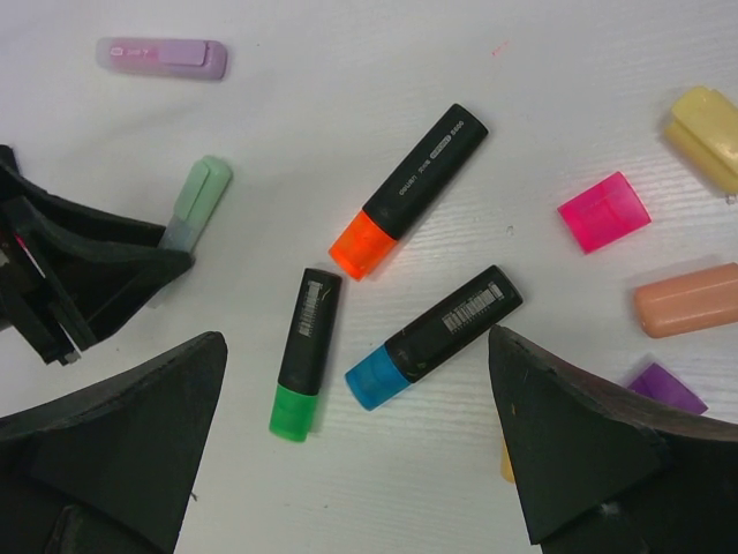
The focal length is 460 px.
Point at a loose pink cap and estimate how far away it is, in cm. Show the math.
Location: (604, 211)
Opposite edges: (589, 189), (619, 238)
Apparent size = sqrt((619 - 589)^2 + (238 - 189)^2) = 57 px
Real size: about 2.6 cm
Depth = focal length * real size / apparent size = 460 * 2.6 / 57 = 21.0 cm
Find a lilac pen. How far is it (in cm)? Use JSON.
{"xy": [162, 57], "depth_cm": 30.0}
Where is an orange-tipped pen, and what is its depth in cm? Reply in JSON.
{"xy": [409, 191], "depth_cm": 23.5}
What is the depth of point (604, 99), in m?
0.209
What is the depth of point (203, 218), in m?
0.305
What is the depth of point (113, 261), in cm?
25.3
